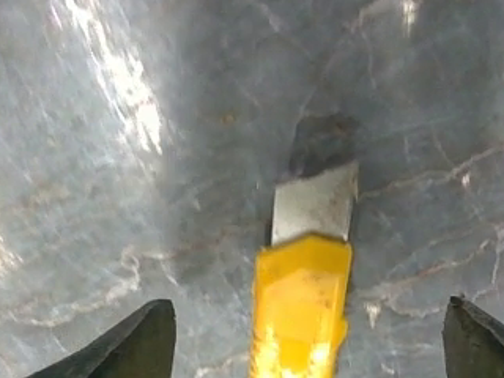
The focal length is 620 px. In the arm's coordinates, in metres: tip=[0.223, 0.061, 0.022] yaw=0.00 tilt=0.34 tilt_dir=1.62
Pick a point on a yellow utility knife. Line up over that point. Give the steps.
Yellow utility knife: at (300, 285)
Spot straight below the gripper: (307, 314)
Gap right in the image ≈ -0.001 m
Gap up in the image ≈ 0.008 m
Image right, in the arm's axes = (cos(yaw), sin(yaw)) = (cos(0.00), sin(0.00)) = (1.000, 0.000)
Image up, in the arm's axes = (-sin(yaw), cos(yaw)) = (0.000, 1.000)
Move = gap right × image right + gap up × image up = -0.001 × (1.000, 0.000) + 0.008 × (0.000, 1.000) = (-0.001, 0.008) m
Target = tip + move = (0.223, 0.061) + (-0.001, 0.008) = (0.222, 0.069) m
Distance to move = √((-0.001)² + 0.008²) = 0.008 m
Lined up already (within 0.02 m)? 0.008 < 0.02, so yes
